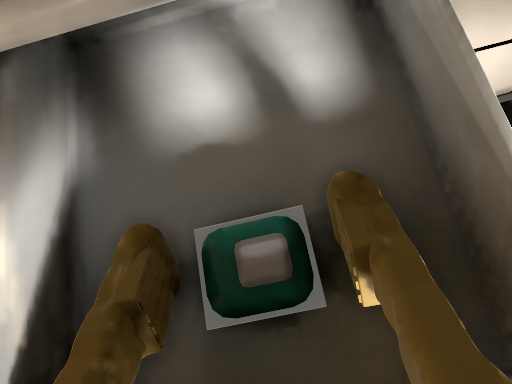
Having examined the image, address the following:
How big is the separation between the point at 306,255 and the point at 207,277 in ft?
0.12

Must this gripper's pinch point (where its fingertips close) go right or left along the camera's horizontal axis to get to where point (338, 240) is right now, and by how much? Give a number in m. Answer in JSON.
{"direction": "right", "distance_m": 0.032}

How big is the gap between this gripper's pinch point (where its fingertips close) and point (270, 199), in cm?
2.4

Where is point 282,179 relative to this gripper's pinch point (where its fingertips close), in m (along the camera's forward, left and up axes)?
(0.021, -0.014, 0.021)

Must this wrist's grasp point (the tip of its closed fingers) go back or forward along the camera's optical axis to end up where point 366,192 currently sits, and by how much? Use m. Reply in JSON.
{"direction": "back", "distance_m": 0.019}

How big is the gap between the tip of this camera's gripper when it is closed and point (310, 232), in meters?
0.03

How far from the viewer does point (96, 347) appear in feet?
0.29

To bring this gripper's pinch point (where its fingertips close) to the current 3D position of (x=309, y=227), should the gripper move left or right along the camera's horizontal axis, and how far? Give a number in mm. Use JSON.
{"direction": "right", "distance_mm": 24}

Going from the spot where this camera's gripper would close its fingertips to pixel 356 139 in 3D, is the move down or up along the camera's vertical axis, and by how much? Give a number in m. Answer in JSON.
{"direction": "up", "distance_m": 0.038}

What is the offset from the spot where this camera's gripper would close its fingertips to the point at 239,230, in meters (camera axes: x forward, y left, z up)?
(-0.003, 0.004, 0.001)

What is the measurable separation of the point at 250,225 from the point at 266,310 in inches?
1.20

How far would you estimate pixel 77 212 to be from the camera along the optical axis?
167 millimetres

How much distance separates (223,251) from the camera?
0.425ft

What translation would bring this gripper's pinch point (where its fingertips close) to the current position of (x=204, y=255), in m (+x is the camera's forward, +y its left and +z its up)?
(-0.002, 0.017, -0.008)

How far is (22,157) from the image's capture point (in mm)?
144

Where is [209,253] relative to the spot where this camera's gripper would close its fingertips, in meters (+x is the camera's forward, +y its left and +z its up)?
(-0.004, 0.014, -0.007)

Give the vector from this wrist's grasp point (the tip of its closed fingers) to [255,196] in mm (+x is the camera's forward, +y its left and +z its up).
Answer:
(20, -2, 14)

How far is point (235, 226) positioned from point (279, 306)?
3.3 cm

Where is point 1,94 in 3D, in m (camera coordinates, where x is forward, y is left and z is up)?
(0.142, 0.099, 0.038)

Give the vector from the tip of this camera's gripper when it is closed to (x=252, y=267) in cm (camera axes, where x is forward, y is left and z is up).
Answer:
(-1.1, -0.1, -1.0)
